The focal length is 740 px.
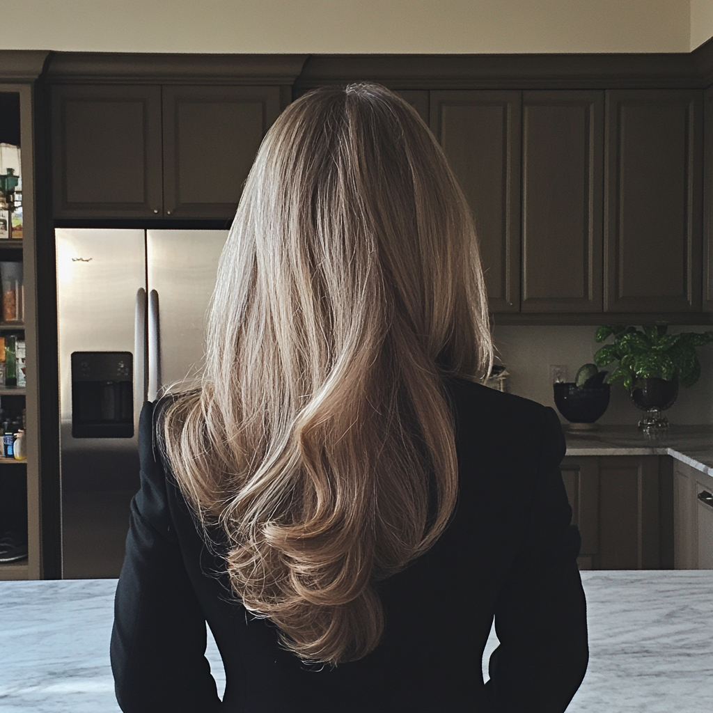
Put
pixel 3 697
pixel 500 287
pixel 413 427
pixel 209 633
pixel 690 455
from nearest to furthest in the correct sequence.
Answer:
pixel 413 427 < pixel 3 697 < pixel 209 633 < pixel 690 455 < pixel 500 287

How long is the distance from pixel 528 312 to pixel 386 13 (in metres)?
1.53

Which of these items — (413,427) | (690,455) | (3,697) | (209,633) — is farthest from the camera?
(690,455)

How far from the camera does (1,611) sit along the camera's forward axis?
3.80 feet

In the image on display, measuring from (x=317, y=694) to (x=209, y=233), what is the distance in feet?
8.33

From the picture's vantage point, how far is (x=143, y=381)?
298cm

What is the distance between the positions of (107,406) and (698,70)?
2.84 meters

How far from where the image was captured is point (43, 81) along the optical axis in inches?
121

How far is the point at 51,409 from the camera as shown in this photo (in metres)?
3.14

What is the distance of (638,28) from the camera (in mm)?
3424

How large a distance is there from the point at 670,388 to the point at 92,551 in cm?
254

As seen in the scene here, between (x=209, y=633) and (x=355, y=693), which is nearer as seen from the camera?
(x=355, y=693)

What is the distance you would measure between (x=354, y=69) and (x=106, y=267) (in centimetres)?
133

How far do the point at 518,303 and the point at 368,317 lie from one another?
8.83ft

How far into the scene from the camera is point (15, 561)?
307 centimetres

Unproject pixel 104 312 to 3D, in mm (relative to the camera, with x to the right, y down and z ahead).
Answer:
(-1020, -179, 3000)

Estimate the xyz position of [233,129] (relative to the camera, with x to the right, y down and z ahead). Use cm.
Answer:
(-52, -96, 312)

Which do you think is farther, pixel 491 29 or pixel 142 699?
pixel 491 29

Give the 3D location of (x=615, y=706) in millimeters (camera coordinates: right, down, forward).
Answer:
(311, 419, 890)

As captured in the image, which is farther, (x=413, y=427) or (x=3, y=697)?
(x=3, y=697)

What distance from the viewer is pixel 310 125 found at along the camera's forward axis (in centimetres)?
69

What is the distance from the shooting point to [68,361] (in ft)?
9.82

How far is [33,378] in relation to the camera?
3004 millimetres
